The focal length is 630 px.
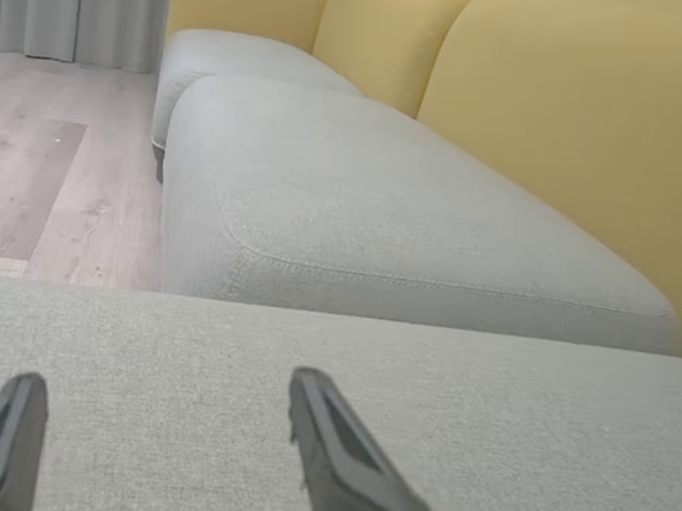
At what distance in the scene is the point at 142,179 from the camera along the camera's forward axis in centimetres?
186.0

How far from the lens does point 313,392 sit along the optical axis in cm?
9.8

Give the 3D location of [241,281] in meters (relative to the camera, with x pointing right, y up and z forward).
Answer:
(-0.104, -0.026, 0.666)

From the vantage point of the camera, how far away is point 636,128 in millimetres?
1048

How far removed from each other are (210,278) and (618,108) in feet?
2.336

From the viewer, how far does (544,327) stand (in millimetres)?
753

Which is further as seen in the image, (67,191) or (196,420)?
(67,191)

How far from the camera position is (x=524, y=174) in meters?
1.268

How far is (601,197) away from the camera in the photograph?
107.4cm

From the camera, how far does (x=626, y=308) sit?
0.802m

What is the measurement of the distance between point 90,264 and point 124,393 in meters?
1.036

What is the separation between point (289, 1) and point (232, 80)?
145.6cm

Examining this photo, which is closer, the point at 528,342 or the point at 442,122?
the point at 528,342

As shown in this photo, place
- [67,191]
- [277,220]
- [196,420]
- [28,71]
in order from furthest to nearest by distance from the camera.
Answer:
[28,71] → [67,191] → [277,220] → [196,420]

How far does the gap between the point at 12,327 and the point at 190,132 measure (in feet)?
2.942

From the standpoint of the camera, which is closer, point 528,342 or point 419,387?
point 419,387

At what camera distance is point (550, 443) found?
0.373m

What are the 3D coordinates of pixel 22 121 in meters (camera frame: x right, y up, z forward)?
(-1.139, 0.510, 2.145)

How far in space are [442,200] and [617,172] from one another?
0.305 m

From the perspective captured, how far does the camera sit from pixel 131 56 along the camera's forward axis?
3580 mm

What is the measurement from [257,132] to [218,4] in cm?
200.5

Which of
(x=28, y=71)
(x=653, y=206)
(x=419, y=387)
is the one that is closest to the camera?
(x=419, y=387)

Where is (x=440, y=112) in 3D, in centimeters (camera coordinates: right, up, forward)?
(22.0, 33.7, 166.0)
